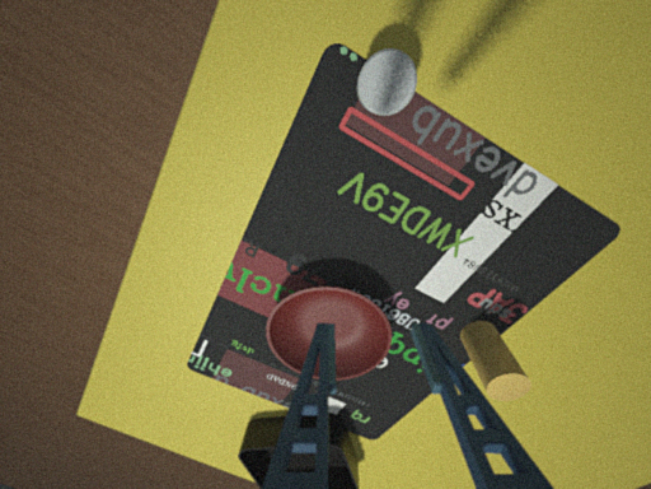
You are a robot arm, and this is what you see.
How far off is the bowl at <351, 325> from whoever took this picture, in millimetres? About 287 mm.
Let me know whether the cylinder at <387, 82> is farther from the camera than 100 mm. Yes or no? Yes.
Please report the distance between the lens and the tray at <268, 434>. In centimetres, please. About 35.7 cm.
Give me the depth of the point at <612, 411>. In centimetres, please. About 32.8 cm.
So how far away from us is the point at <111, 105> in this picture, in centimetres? About 107.4 cm.
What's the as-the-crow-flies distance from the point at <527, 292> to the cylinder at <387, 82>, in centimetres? About 22.9 cm.
